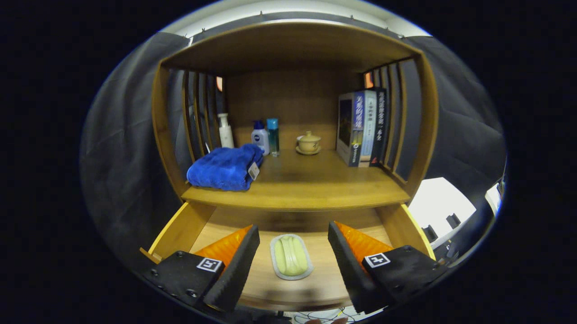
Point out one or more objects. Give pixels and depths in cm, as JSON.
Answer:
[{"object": "folded blue towel", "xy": [225, 168], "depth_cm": 30.9}, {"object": "countertop", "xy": [315, 189], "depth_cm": 32.0}, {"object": "shallow tray", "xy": [290, 256], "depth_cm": 25.8}, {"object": "small lidded cup", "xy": [308, 142], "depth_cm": 49.1}, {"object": "drawer", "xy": [180, 231], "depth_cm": 23.7}]

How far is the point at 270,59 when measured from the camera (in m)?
0.334

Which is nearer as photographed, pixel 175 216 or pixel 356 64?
pixel 175 216

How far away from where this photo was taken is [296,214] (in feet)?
1.317

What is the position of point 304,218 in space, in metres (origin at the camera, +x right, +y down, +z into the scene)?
(0.034, 0.160, 0.385)

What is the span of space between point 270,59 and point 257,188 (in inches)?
17.59

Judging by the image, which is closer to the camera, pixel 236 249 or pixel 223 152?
pixel 236 249

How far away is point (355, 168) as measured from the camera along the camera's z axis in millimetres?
414

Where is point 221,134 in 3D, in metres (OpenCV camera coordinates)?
(-0.252, -0.136, 0.471)

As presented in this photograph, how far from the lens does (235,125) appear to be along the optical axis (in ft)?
1.855

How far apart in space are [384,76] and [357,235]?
47.6cm

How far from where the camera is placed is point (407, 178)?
0.888 ft

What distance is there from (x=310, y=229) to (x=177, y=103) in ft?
3.931

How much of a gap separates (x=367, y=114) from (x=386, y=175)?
0.203m

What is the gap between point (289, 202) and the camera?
0.923 ft

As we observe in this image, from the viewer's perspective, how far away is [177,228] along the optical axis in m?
0.231

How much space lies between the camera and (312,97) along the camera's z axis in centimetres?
50.5

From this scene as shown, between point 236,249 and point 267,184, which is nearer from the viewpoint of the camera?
point 236,249
